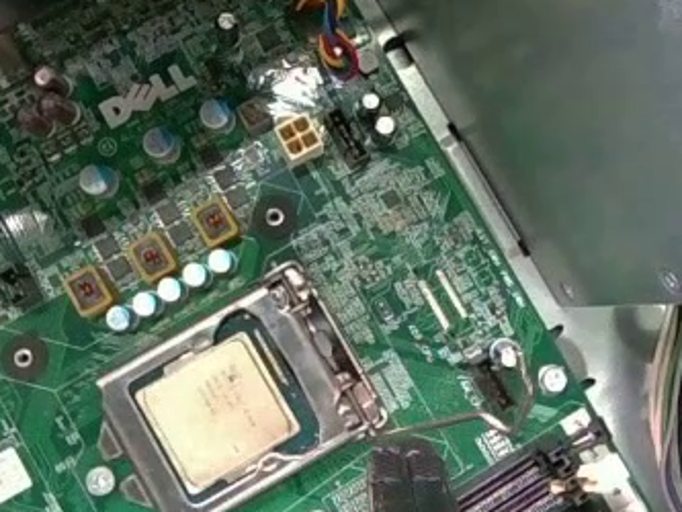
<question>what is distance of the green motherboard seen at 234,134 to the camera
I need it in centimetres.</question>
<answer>~22.3 cm.</answer>
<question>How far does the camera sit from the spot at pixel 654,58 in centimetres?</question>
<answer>~12.3 cm.</answer>
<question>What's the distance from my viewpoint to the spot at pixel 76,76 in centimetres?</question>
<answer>~22.2 cm.</answer>
